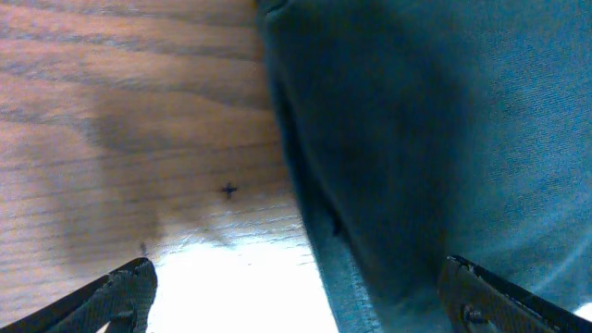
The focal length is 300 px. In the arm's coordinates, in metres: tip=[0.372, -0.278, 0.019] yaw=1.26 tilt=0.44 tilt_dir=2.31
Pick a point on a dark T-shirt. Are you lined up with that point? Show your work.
Dark T-shirt: pixel (432, 91)
Spot straight below the gripper: (280, 245)
Gap right in the image ≈ 0.059 m
Gap up in the image ≈ 0.062 m
Image right, in the arm's axes = (cos(yaw), sin(yaw)) = (cos(1.26), sin(1.26)) = (0.306, 0.952)
Image up, in the arm's axes = (-sin(yaw), cos(yaw)) = (-0.952, 0.306)
Move = gap right × image right + gap up × image up = 0.059 × (0.306, 0.952) + 0.062 × (-0.952, 0.306) = (-0.041, 0.075) m
New position = tip + move = (0.372, -0.278) + (-0.041, 0.075) = (0.331, -0.203) m
Length of the move = √((-0.041)² + 0.075²) = 0.085 m
Lined up (within 0.02 m)? 0.085 ≥ 0.02, so no
